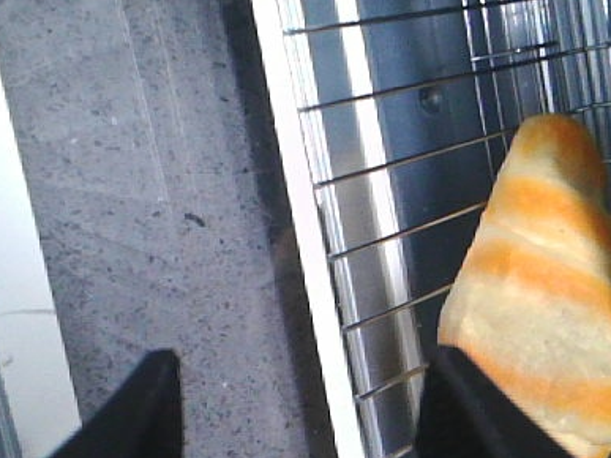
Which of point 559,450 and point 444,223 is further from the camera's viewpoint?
point 444,223

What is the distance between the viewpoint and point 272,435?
32.8cm

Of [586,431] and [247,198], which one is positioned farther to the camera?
[247,198]

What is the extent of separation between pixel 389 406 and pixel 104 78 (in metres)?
0.17

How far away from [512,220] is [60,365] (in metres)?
0.15

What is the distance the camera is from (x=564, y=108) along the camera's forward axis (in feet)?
1.37

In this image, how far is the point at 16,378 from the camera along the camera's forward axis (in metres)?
0.23

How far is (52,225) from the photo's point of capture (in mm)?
265

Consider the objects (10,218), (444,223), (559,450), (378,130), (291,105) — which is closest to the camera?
(559,450)

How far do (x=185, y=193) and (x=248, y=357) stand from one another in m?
0.07

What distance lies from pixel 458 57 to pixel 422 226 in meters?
0.08

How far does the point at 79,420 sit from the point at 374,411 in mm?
127

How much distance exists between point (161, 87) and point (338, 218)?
8.3 centimetres

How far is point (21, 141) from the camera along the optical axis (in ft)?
0.84

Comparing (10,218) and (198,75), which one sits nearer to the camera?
(10,218)

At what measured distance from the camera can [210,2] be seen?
11.83 inches

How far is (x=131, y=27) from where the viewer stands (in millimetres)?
281

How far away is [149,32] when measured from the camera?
0.938 ft

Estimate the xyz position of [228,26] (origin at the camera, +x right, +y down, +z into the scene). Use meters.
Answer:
(-0.031, -0.081, 0.309)

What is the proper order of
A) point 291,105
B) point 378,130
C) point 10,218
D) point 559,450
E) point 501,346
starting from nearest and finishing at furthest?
point 559,450
point 10,218
point 501,346
point 291,105
point 378,130

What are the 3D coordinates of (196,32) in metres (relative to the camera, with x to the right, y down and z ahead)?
(-0.042, -0.076, 0.300)

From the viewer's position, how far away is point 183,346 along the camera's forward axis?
30.3 centimetres

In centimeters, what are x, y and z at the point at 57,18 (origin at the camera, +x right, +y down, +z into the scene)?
(-8.5, -7.2, 26.3)
